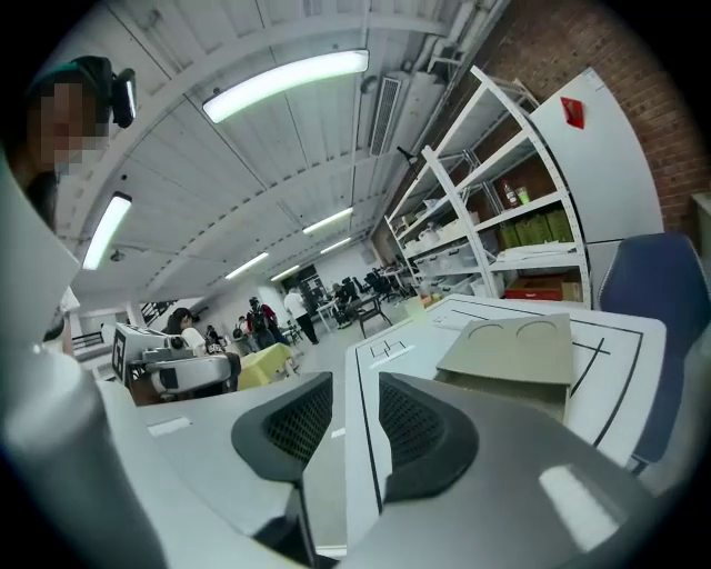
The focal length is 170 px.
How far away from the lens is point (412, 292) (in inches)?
153.38

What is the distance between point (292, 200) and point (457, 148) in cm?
274.9

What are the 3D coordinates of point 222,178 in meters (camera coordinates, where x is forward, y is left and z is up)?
(1.553, 1.649, 1.387)

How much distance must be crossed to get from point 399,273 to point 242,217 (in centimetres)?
415.4

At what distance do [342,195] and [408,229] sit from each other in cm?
182.4

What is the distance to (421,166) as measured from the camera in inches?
95.59

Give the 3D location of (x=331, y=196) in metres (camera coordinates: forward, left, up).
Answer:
(3.378, 0.507, 2.032)

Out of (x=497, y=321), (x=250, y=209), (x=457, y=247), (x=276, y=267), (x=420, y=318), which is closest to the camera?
(x=497, y=321)

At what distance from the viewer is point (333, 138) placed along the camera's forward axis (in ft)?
6.002

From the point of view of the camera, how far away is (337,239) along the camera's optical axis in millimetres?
5263

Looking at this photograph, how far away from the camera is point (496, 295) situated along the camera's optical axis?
149.8cm

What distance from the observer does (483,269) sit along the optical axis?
1.510m

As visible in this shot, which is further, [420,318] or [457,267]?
[457,267]

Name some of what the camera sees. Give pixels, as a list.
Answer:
- lid [513, 350]

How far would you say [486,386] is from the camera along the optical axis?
23.6 centimetres

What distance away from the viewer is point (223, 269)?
12.819ft

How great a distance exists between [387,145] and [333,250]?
12.191 ft

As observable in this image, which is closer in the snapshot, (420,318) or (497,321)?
(497,321)
